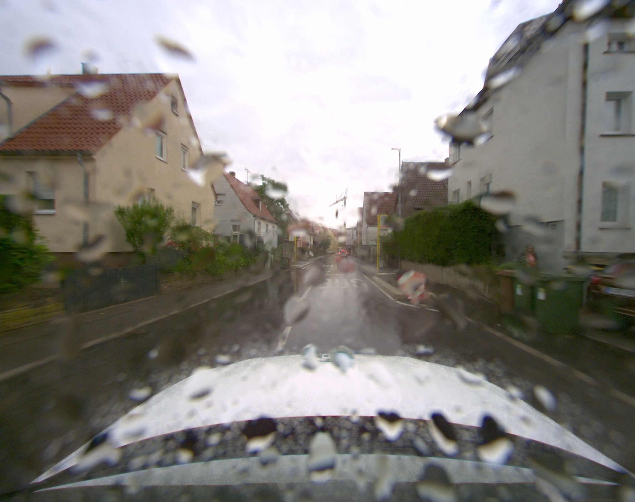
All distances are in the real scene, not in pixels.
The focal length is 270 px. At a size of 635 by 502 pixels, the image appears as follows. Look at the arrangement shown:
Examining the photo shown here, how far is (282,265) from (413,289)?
51.1ft

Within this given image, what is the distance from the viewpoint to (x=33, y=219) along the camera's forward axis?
18.7 ft

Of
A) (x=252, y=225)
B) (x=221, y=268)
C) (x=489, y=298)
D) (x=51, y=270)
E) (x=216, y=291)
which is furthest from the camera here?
(x=252, y=225)

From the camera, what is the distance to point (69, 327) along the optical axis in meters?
5.42

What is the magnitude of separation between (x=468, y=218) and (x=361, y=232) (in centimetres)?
4397

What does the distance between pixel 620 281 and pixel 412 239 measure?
9.89 m

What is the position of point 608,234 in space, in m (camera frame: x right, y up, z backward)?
(8.47, 0.46, -7.60)

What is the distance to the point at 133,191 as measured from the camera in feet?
34.7

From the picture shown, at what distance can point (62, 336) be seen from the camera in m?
4.93

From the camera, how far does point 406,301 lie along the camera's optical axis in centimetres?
803

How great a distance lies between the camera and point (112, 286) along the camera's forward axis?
24.0 ft

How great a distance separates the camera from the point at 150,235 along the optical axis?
31.9 feet

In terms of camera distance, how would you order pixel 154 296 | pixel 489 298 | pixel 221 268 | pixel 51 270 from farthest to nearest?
pixel 221 268
pixel 154 296
pixel 489 298
pixel 51 270

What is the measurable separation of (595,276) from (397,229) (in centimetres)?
1311

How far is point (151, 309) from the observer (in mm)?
7160

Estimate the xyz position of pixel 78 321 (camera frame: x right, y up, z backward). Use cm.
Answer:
(-504, -146, -585)

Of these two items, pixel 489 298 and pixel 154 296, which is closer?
pixel 489 298

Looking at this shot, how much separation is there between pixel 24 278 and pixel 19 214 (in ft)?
4.15

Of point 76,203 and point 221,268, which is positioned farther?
point 221,268

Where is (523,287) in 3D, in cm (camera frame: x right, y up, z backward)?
(425, -74, -544)

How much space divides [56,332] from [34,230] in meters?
2.22

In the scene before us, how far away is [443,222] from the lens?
10.5 m

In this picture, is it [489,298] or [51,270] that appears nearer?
[51,270]
